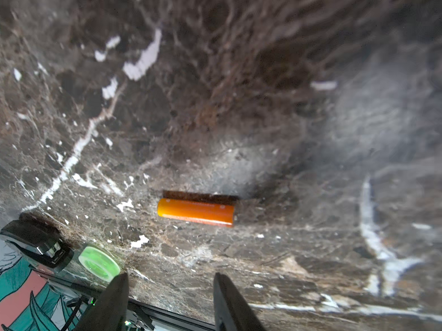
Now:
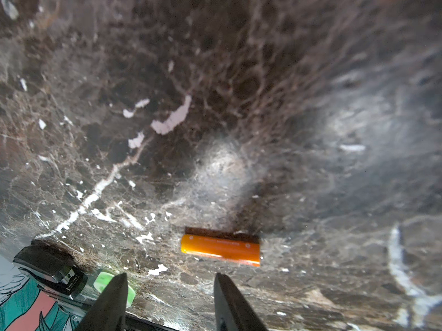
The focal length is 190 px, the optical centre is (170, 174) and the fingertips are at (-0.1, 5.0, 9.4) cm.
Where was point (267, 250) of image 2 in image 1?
[242, 214]
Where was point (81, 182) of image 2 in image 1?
[60, 143]
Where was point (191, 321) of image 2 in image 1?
[173, 298]
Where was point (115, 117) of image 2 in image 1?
[87, 61]
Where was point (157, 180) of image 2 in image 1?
[133, 137]
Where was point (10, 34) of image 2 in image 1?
out of view
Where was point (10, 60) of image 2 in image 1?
out of view
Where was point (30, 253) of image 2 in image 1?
[17, 227]
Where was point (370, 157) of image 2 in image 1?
[341, 96]
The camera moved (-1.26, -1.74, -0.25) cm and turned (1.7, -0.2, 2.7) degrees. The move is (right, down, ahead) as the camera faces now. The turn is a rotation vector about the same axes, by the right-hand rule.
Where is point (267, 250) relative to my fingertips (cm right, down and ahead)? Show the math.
Match in image 1: (242, 214)
Lens distortion: small
With the camera's turn undone = (242, 214) rotated by (-1.7, 0.2, -2.7) degrees = (245, 216)
Shift in y = 216 − 250 = -34 px
Pixels from centre = 216 − 174 = 42 px
Depth = (focal length × move down − pixels from centre × move ahead) ÷ shift = (190 × (-1.74) − 42 × (-0.25)) ÷ (-34) = (-330.6 − (-10.5)) ÷ (-34) = -320.1 ÷ (-34) = 9.4 cm
Right of the camera ≈ 4.8 cm
Down from the camera ≈ 3.6 cm
From the fingertips = (right, down, depth) − fingertips = (4.8, 3.6, 9.4) − (-0.1, 5.0, 9.4) = (4.9, -1.4, 0.0) cm
If I closed now, would that point be between the fingertips? maybe
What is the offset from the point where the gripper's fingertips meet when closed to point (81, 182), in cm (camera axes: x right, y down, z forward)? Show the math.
Match in image 1: (60, 143)
Lens distortion: small
With the camera's turn undone = (60, 143) rotated by (-1.7, 0.2, -2.7) degrees = (60, 154)
Shift in y = 154 − 182 = -28 px
Pixels from centre = 154 − 174 = -20 px
Depth = (focal length × move down − pixels from centre × move ahead) ÷ shift = (190 × (-1.74) − (-20) × (-0.25)) ÷ (-28) = (-330.6 − 5) ÷ (-28) = -335.6 ÷ (-28) = 12.0 cm
Right of the camera = (x − centre x) × depth ÷ focal length = (81 − 170) × 12.0 ÷ 190 = -5.6 cm
Down from the camera = (y − centre y) × depth ÷ focal length = (182 − 174) × 12.0 ÷ 190 = 0.5 cm
From the fingertips = (right, down, depth) − fingertips = (-5.6, 0.5, 12.0) − (-0.1, 5.0, 9.4) = (-5.5, -4.5, 2.6) cm
If I closed now, would that point be between the fingertips? no
